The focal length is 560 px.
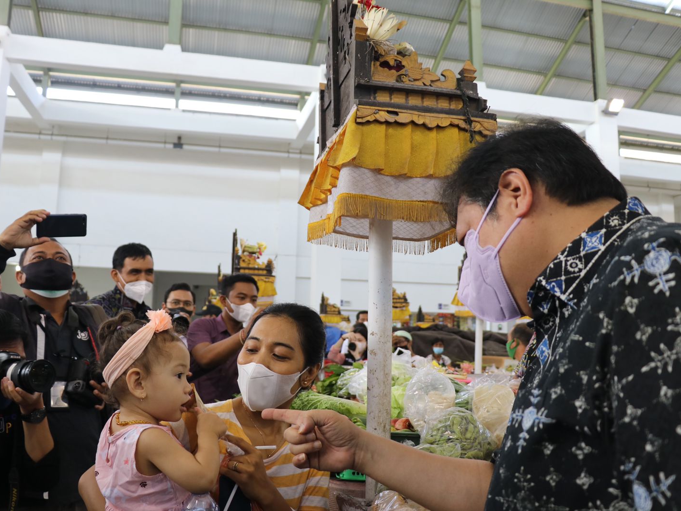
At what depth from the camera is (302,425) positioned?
1.39 meters

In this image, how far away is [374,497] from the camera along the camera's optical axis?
7.21 feet

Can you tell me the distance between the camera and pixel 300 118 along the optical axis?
11.9 metres

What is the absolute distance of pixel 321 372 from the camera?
170 inches

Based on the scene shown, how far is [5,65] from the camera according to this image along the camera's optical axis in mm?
8721

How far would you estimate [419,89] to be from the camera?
88.0 inches

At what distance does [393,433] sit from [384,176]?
1.17 metres

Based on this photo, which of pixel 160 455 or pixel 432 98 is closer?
pixel 160 455

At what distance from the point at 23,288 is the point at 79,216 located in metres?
0.46

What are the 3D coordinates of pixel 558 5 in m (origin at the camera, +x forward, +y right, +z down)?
(11.50, 4.47, -5.13)

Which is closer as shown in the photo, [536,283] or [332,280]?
[536,283]

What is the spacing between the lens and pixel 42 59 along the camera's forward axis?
28.6 ft

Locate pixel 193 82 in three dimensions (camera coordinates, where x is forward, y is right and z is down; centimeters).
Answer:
(1215, -320, -377)

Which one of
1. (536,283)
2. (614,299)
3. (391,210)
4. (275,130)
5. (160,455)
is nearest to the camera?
(614,299)

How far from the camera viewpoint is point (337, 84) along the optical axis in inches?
95.6

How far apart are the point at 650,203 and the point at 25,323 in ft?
54.4

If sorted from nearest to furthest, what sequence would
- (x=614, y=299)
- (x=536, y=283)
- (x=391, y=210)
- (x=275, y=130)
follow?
(x=614, y=299) < (x=536, y=283) < (x=391, y=210) < (x=275, y=130)

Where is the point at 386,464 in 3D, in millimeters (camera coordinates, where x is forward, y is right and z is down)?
(1411, 115, 529)

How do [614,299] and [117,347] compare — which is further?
[117,347]

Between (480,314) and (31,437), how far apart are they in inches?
67.6

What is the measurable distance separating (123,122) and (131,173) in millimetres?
1510

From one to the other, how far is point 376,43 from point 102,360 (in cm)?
157

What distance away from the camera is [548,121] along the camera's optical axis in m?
1.22
